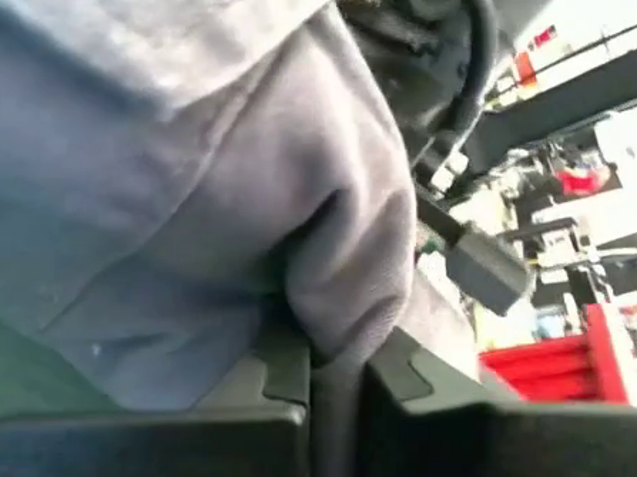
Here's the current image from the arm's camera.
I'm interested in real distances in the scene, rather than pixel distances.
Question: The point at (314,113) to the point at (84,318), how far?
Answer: 2.3 inches

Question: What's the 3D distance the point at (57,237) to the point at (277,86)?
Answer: 1.8 inches

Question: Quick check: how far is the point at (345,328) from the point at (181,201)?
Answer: 1.4 inches

